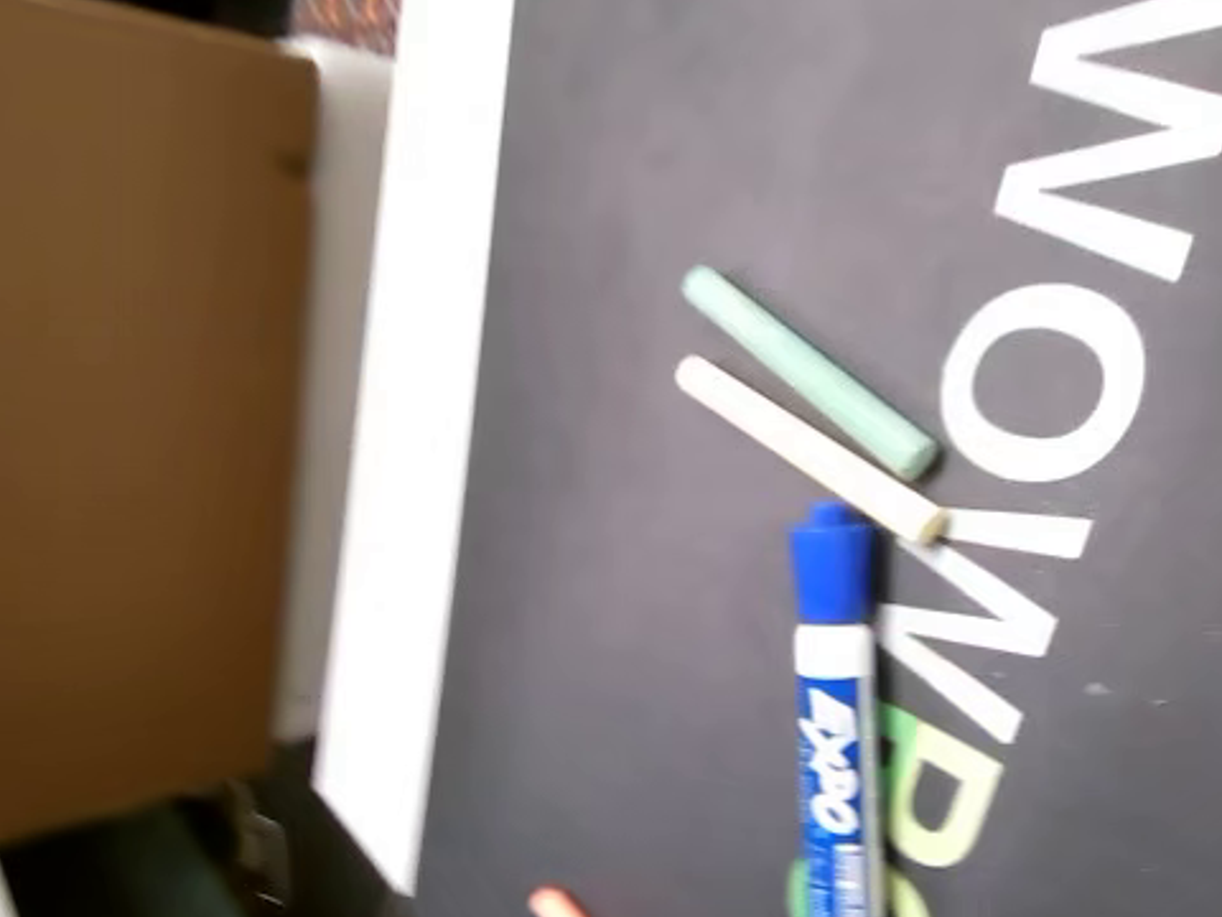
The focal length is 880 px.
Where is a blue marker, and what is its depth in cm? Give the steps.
Position in the image: (833, 546)
Endpoints: (800, 761), (876, 759)
Size in the image = √((876 − 800)² + (761 − 759)²) = 76 px
True size ≈ 1.7 cm
Depth = focal length × true size / size in the image = 880 × 1.7 / 76 = 19.7 cm
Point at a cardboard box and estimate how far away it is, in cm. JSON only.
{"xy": [87, 197], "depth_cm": 38.0}
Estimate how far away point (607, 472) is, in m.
0.27
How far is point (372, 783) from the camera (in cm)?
40.6
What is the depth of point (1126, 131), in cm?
16.2
